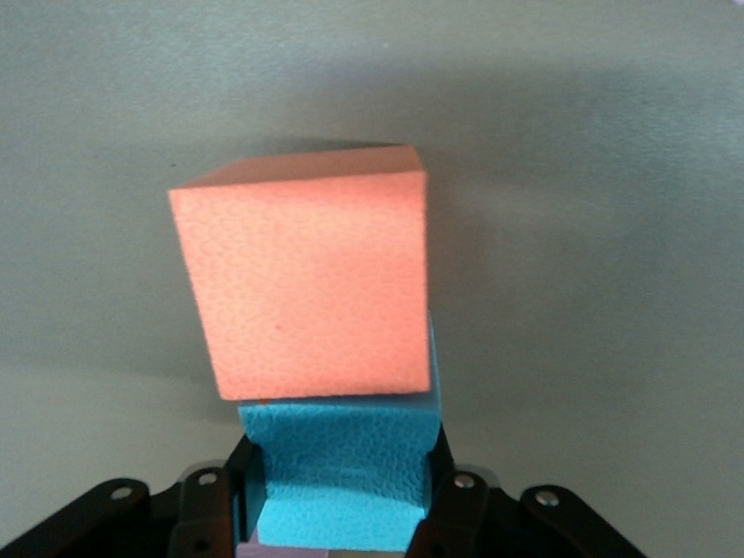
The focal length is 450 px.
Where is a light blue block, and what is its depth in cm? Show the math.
Position in the image: (340, 480)
Endpoints: (264, 467), (436, 439)
Apparent size = √((436 − 264)² + (467 − 439)²) = 174 px
True size ≈ 5.3 cm
Depth = focal length × true size / apparent size = 450 × 5.3 / 174 = 13.7 cm
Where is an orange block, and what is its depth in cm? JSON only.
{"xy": [305, 285], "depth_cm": 11.1}
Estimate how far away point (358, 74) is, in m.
0.148
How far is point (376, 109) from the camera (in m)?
0.152
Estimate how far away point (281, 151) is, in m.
0.159
